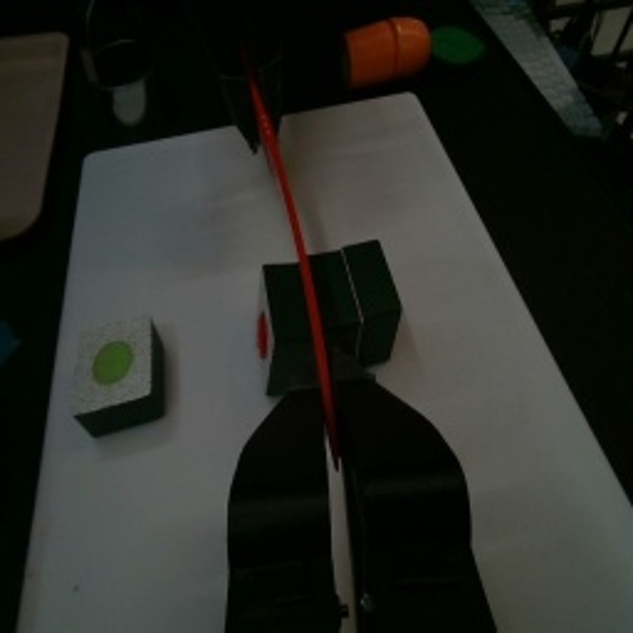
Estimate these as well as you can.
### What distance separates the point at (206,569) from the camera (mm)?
157 millimetres

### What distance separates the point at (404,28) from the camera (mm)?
289 millimetres

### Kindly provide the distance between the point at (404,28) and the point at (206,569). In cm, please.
30.1 centimetres

